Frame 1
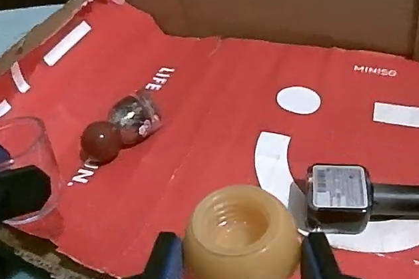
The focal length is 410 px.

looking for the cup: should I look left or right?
Left.

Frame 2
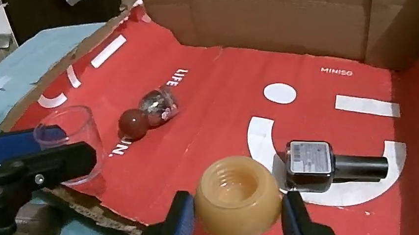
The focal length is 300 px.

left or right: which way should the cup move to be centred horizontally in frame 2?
Right.

